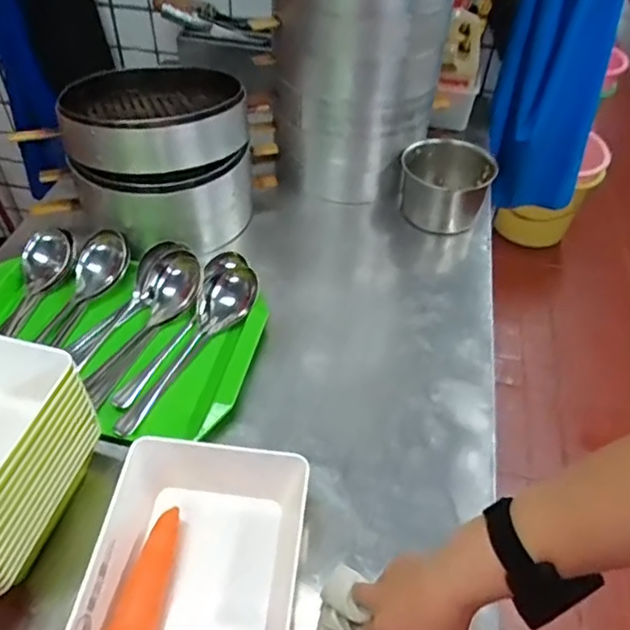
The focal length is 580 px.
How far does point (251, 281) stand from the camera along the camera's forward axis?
81.9 centimetres

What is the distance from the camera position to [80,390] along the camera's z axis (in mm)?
583

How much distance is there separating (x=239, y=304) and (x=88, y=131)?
0.31m

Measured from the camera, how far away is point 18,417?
56.8cm

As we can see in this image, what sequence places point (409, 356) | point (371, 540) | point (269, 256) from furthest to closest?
point (269, 256), point (409, 356), point (371, 540)

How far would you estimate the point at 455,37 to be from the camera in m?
1.00

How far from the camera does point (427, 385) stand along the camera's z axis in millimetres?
783

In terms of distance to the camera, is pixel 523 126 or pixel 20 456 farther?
pixel 523 126

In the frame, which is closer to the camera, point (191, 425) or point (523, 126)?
point (191, 425)

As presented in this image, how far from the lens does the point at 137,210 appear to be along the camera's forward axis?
0.85 metres

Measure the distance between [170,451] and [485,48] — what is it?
97.2 cm

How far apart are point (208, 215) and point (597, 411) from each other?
1.37 m

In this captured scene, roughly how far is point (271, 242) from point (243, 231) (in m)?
0.06

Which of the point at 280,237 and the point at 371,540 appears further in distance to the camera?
the point at 280,237

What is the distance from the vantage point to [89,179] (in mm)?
835

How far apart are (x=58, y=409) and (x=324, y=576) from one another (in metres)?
0.33

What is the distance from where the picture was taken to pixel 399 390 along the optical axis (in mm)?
779

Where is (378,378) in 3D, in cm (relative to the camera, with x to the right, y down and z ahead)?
(8.6, 8.6, 79.0)

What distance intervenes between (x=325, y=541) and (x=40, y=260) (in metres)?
0.57

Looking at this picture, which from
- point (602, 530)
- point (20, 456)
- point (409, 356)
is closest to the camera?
point (602, 530)

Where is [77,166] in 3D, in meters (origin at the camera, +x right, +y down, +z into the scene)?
(-0.351, -0.219, 0.847)

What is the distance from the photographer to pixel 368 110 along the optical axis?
0.89 metres

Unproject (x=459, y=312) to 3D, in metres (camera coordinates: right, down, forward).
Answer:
(0.214, -0.004, 0.866)
